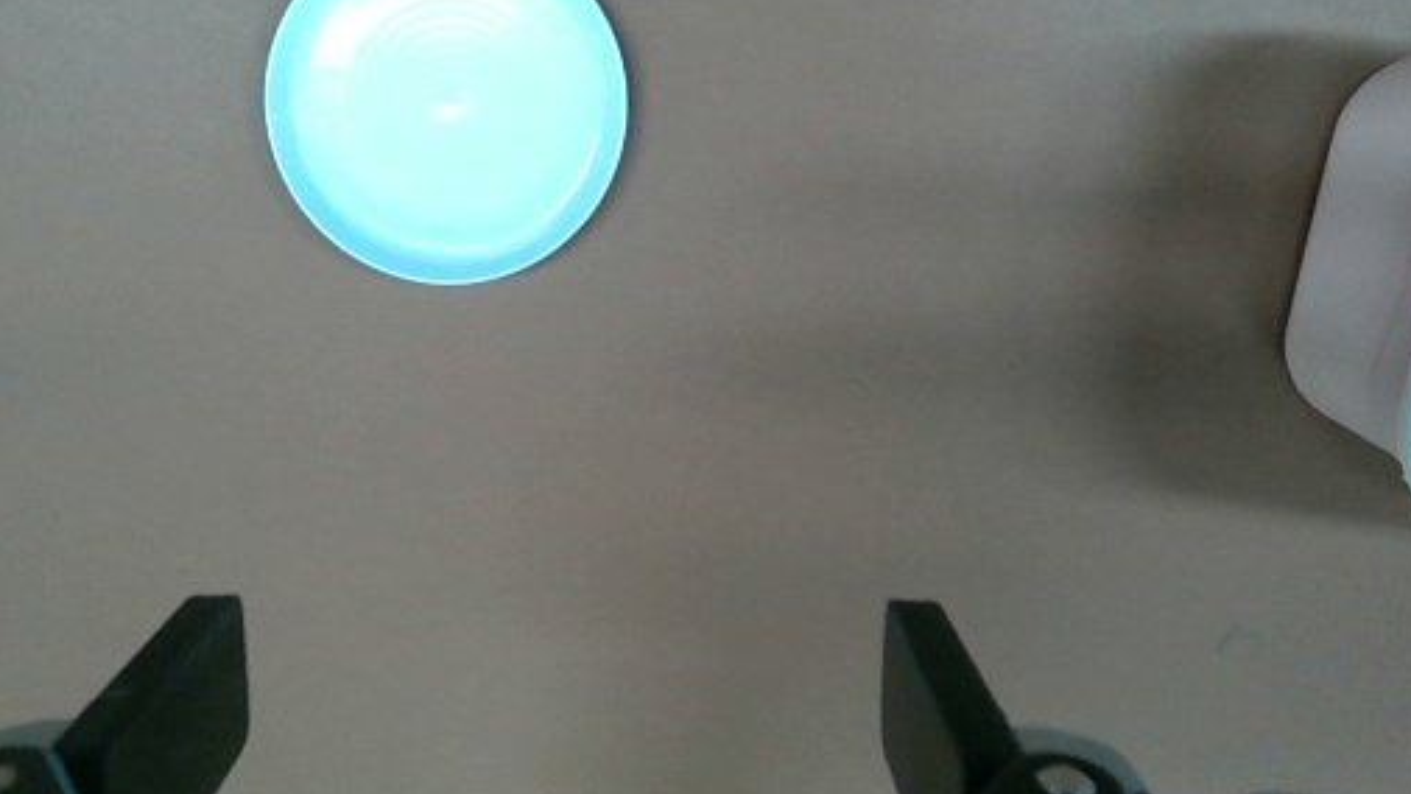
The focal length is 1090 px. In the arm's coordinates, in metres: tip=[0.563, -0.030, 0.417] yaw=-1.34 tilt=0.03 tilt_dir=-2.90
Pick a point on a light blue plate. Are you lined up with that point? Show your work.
Light blue plate: pixel (445, 88)
Spot straight below the gripper: (613, 273)
Offset right in the image ~ -0.085 m
Offset up in the image ~ 0.101 m
Image right, in the arm's axes = (cos(yaw), sin(yaw)) = (cos(-1.34), sin(-1.34)) = (0.229, -0.973)
Image up, in the arm's axes = (-sin(yaw), cos(yaw)) = (0.973, 0.229)
Move = offset right * image right + offset up * image up = -0.085 * (0.229, -0.973) + 0.101 * (0.973, 0.229) = (0.079, 0.106) m
Goal = tip + move = (0.563, -0.030) + (0.079, 0.106) = (0.642, 0.076) m
Length of the move = sqrt(0.079**2 + 0.106**2) = 0.132 m
Lined up (within 0.02 m)? 0.132 >= 0.02, so no
